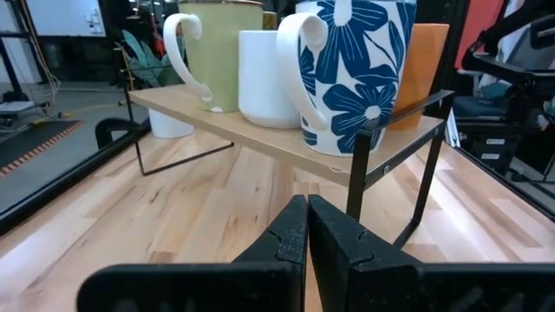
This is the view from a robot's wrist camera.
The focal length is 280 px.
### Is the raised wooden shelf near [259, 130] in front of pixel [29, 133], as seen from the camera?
Yes

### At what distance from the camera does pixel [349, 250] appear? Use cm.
6.4 cm

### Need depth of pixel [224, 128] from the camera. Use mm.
292 mm

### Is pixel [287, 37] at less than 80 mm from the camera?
No

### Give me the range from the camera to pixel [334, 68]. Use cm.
19.4 cm

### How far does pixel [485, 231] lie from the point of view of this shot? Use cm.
38.0 cm

